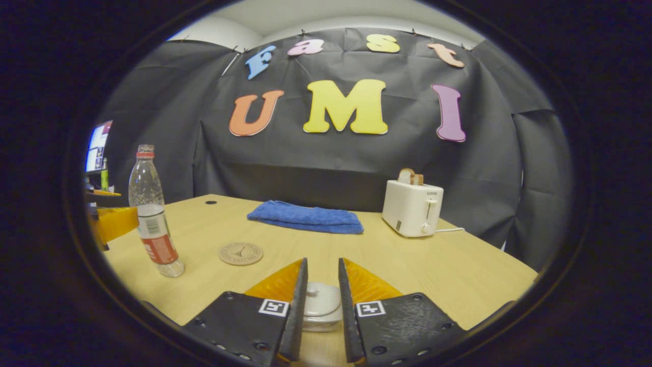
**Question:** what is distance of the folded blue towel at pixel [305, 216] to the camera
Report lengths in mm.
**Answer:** 475 mm.

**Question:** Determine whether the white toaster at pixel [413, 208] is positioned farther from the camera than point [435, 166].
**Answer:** No.

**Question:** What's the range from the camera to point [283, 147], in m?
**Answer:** 0.668 m.

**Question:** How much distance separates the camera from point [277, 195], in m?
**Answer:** 0.683 m.

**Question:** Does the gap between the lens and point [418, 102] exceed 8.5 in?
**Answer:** Yes.

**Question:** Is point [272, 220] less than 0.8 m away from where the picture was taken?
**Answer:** Yes.

